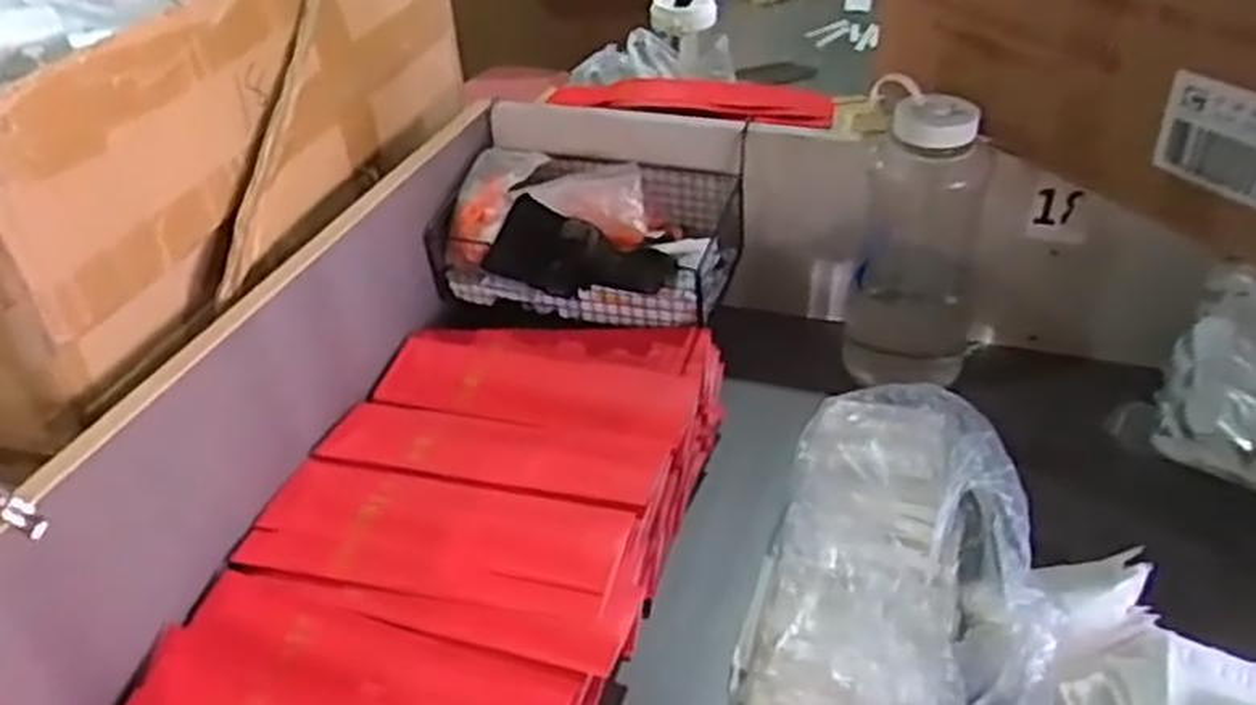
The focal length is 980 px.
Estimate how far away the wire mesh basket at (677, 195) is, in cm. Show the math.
Endpoints: (427, 230), (739, 244)
True span ≈ 29.8 cm
Span in the image = √((739 − 427)² + (244 − 230)²) = 312 px
Distance from the camera = focal length × true span ÷ span in the image = 980 × 29.8 ÷ 312 = 93.6 cm
